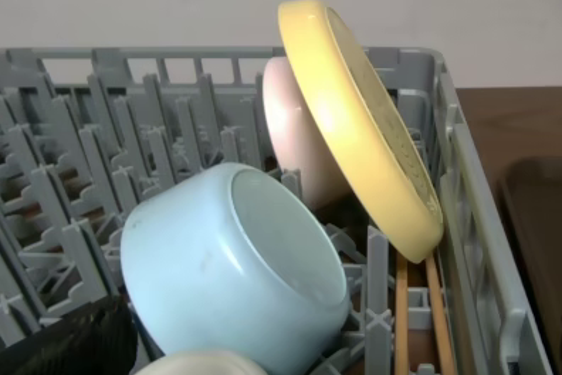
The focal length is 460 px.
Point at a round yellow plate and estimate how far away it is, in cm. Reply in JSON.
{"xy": [348, 101], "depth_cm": 23.5}
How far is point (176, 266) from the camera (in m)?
0.18
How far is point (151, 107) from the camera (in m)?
0.45
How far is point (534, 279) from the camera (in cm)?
31.9
